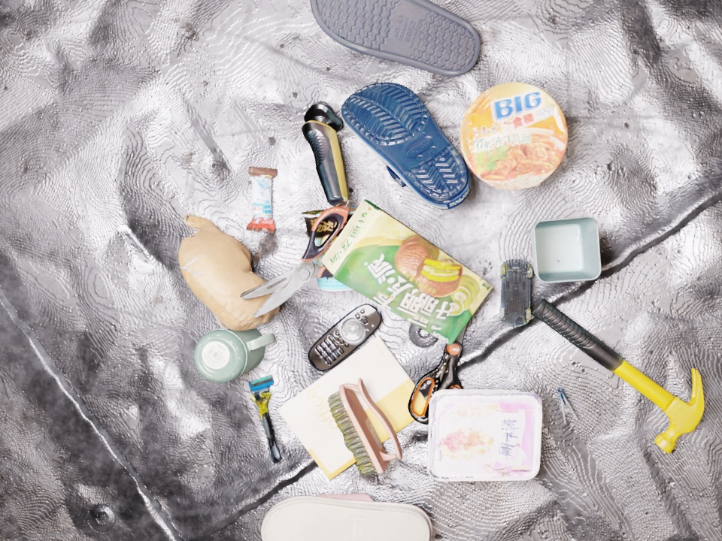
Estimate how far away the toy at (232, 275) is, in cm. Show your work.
Edge pixels: (188, 214), (251, 329)
True size ≈ 19.9 cm
Apparent size = sqrt((251 - 188)^2 + (329 - 214)^2) = 131 px
Focal length ≈ 690 px
Depth = focal length * true size / apparent size = 690 * 19.9 / 131 = 104.8 cm
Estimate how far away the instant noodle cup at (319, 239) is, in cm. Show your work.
Edge pixels: (328, 208), (343, 291)
True size ≈ 12.8 cm
Apparent size = sqrt((343 - 328)^2 + (291 - 208)^2) = 84 px
Depth = focal length * true size / apparent size = 690 * 12.8 / 84 = 105.1 cm
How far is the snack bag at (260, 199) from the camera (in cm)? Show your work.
Edge pixels: (262, 167), (260, 231)
True size ≈ 10.1 cm
Apparent size = sqrt((262 - 260)^2 + (231 - 167)^2) = 64 px
Depth = focal length * true size / apparent size = 690 * 10.1 / 64 = 108.9 cm
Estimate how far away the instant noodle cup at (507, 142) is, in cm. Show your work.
Edge pixels: (459, 136), (568, 136)
True size ≈ 16.0 cm
Apparent size = 568 - 459 = 109 px
Depth = focal length * true size / apparent size = 690 * 16.0 / 109 = 101.3 cm
